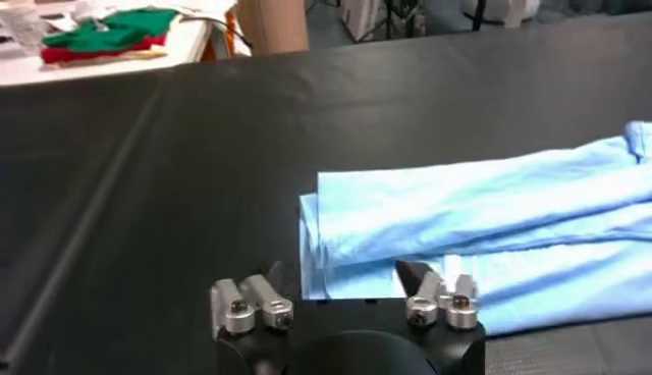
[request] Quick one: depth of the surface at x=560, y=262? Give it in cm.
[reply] 26.6 cm.
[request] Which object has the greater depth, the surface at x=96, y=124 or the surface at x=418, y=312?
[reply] The surface at x=96, y=124.
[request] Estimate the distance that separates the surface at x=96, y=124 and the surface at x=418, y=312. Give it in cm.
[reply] 53.5 cm.
